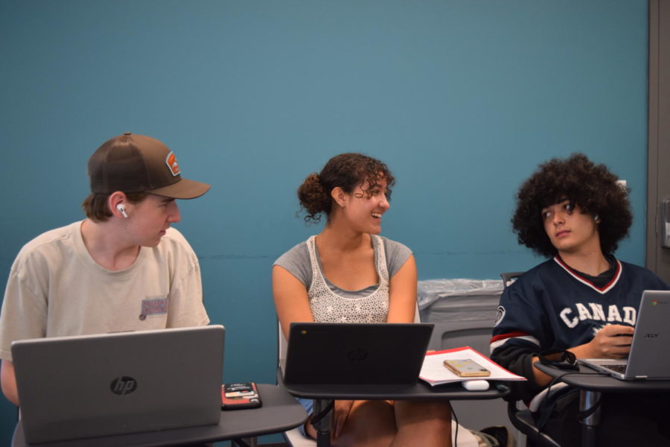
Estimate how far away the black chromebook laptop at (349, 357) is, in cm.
144.8
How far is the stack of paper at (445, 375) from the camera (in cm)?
160.1
